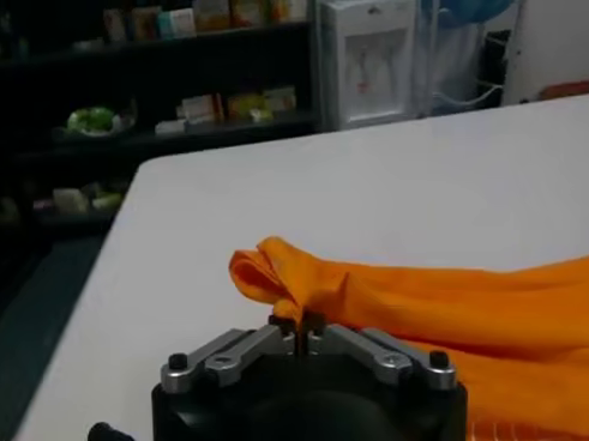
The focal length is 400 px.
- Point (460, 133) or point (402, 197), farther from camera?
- Point (460, 133).
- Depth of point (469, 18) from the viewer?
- About 1.506 m.
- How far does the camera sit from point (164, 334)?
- About 0.329 m.
